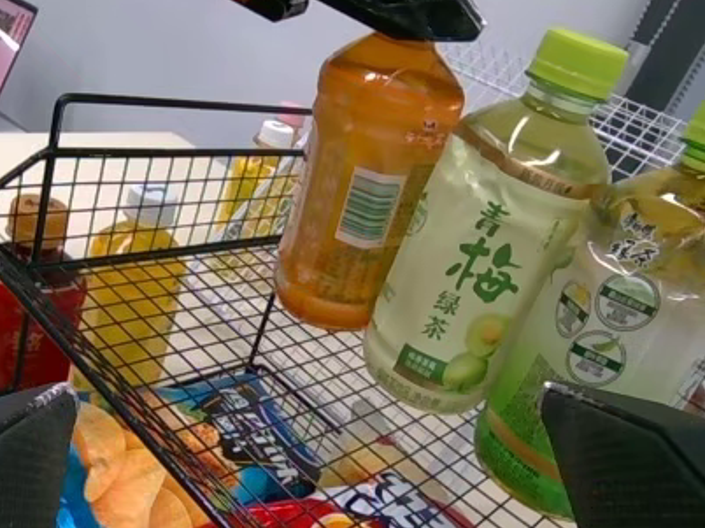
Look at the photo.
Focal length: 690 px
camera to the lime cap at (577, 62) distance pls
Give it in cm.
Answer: 21.7 centimeters.
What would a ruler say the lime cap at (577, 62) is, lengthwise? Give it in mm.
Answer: 27 millimeters.
